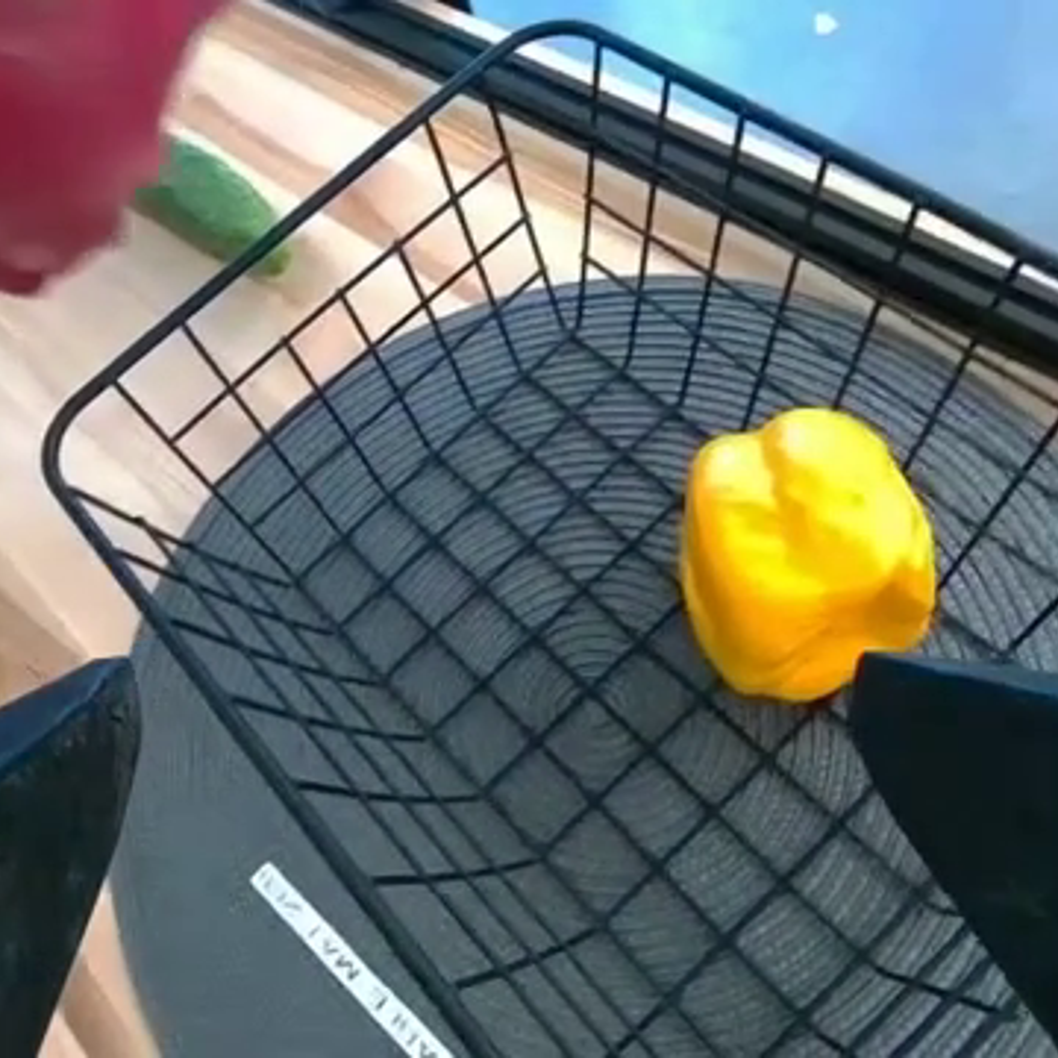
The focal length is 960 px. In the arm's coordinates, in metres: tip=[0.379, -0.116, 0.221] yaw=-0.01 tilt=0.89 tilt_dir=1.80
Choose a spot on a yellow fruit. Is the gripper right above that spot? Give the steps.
Yellow fruit: at (806, 553)
Where the gripper would land: (650, 919)
Gap right in the image ≈ 0.058 m
Gap up in the image ≈ 0.087 m
Image right, in the arm's axes = (cos(yaw), sin(yaw)) = (cos(-0.01), sin(-0.01)) = (1.000, -0.010)
Image up, in the arm's axes = (-sin(yaw), cos(yaw)) = (0.010, 1.000)
Move = gap right * image right + gap up * image up = 0.058 * (1.000, -0.010) + 0.087 * (0.010, 1.000) = (0.059, 0.086) m
Target = tip + move = (0.379, -0.116) + (0.059, 0.086) = (0.438, -0.030) m
Length of the move = sqrt(0.059^2 + 0.086^2) = 0.104 m
Lined up (within 0.02 m)? 0.104 >= 0.02, so no
